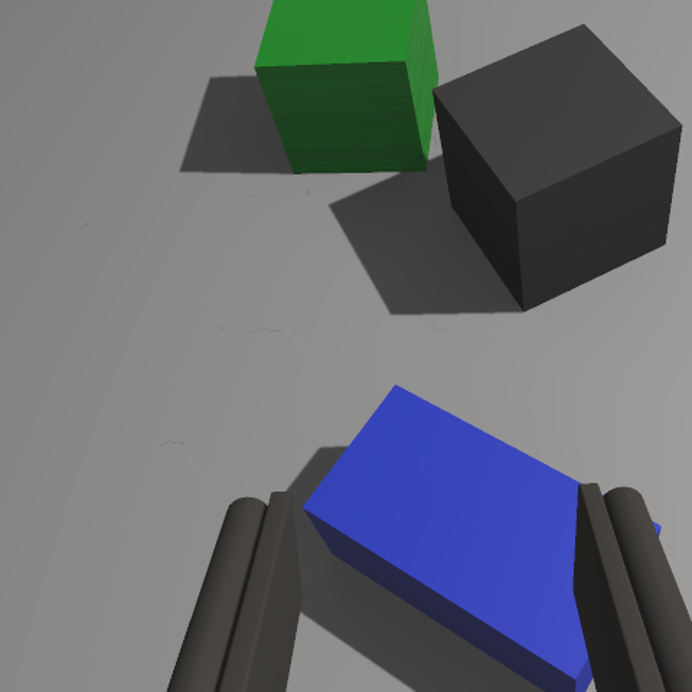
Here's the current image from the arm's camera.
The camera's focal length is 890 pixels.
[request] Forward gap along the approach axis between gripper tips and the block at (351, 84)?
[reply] Around 0.168 m to go.
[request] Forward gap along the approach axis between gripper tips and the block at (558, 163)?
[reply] Around 0.120 m to go.
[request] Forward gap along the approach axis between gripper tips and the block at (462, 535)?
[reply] Around 0.059 m to go.
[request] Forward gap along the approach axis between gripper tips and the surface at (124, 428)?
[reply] Around 0.120 m to go.
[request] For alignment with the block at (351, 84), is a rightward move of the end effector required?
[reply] no
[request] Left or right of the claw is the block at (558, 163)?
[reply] Right, judging by the image.
